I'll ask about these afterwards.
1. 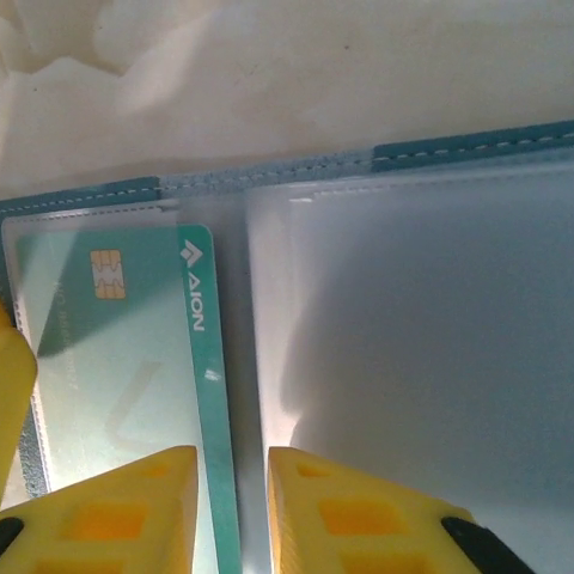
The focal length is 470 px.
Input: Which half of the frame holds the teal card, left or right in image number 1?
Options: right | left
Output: left
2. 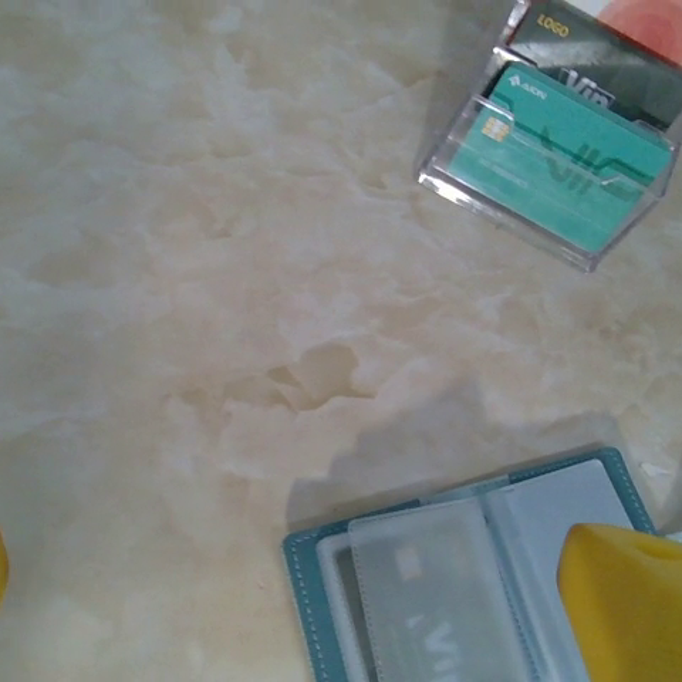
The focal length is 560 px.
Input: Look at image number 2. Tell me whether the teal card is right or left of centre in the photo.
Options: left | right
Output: right
